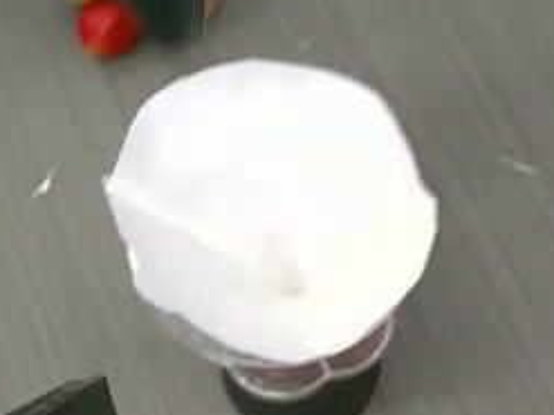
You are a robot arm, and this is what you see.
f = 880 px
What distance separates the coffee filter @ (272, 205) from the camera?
Approximately 30.0 cm.
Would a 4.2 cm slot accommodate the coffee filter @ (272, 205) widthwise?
no
